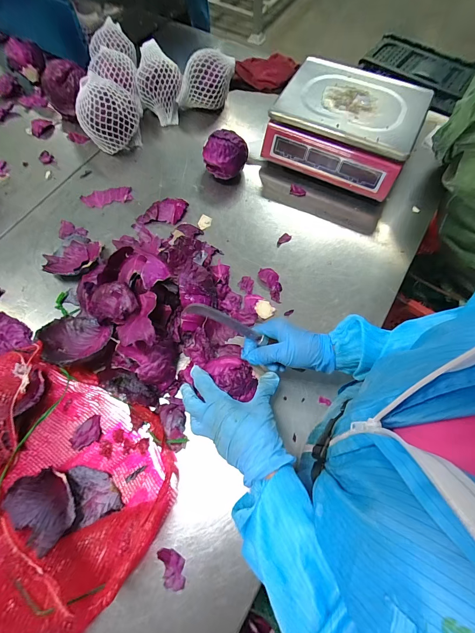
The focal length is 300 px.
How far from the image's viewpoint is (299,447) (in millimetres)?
478

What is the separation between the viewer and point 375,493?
194 millimetres

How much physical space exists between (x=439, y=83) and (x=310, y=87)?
1.086 metres

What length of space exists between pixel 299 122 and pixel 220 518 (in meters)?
0.732

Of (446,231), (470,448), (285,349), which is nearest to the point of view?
(470,448)

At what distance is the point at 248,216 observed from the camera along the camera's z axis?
2.157 ft

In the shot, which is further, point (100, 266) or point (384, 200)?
point (384, 200)

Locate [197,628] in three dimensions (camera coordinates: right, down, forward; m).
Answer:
(-0.051, 0.405, 0.391)

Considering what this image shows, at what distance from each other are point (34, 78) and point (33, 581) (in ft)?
3.572

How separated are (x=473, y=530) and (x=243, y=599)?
0.403m

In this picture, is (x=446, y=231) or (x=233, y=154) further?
(x=446, y=231)

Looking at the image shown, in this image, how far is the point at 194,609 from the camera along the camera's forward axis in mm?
398

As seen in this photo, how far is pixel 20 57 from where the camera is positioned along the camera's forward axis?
768 millimetres

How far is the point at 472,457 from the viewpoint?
157 millimetres

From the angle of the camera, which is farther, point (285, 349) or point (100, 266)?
point (100, 266)

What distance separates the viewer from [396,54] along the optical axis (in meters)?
1.383

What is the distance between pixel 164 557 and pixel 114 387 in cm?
24.8

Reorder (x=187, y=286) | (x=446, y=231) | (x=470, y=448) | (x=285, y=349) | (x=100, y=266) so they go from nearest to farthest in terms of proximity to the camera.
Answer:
(x=470, y=448), (x=285, y=349), (x=187, y=286), (x=100, y=266), (x=446, y=231)

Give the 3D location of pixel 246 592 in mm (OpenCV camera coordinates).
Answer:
(12, 369, 402)

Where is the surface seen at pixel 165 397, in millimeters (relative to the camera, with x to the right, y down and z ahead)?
(-120, 135, 502)

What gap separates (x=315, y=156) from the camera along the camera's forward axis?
645mm

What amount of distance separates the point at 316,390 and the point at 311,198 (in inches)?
17.86

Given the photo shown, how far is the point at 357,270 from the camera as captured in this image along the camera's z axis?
602 millimetres
